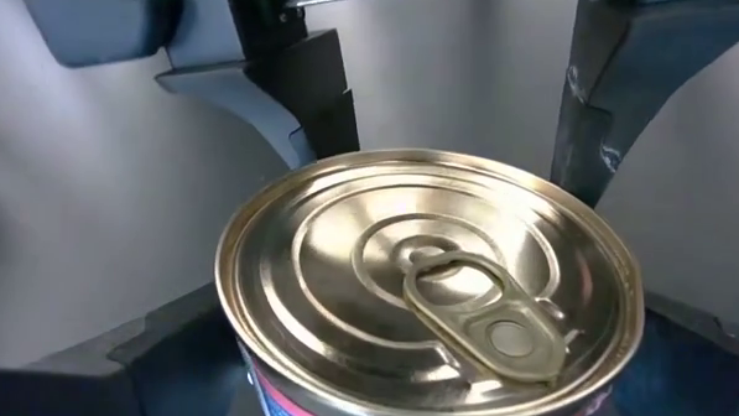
Prompt: How far is the point at (388, 21) from me, looking through this camera (millimeters)? No need to be exact. Tell me briefly.
Response: Depth: 261 millimetres.

Prompt: Length of the straight line joining the gold pull-tab lid near (427, 294) and the point at (669, 349) (millimeters)? No need to be exact. Tell me briefly.
Response: ~45 millimetres

Prompt: what depth is the point at (669, 349) at
I need it in millimeters. No need to be exact. Tell me briefly.
Response: 71 millimetres.

Prompt: Which is at a greater distance from the camera, the point at (57, 297) or the gold pull-tab lid near (427, 294)? Tell me briefly.
Response: The point at (57, 297) lies farther out.

Prompt: Between the point at (693, 396) and the point at (282, 185), which is nearer the lens? Tell me briefly.
Response: That would be the point at (693, 396).

Prompt: I'm trying to figure out how much farther back the point at (400, 36) is than the point at (524, 385). Any idea (millimeters)? No need to be exact. Tell me briefly.
Response: The point at (400, 36) is farther by 185 millimetres.

